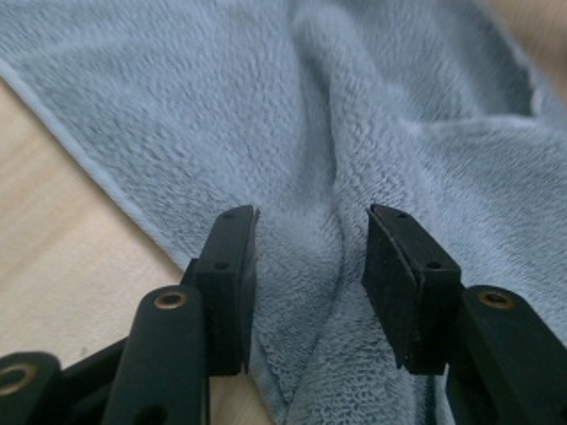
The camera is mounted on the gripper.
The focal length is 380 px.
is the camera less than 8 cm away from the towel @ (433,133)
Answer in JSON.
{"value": false}
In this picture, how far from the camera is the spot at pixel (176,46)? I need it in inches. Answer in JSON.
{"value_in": 6.6}
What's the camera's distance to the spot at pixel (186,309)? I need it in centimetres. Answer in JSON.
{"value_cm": 6.7}
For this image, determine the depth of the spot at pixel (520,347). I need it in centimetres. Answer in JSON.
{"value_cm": 5.9}
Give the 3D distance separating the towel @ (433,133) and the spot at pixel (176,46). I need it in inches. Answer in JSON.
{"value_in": 5.0}
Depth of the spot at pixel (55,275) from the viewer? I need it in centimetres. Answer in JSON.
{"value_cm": 11.3}
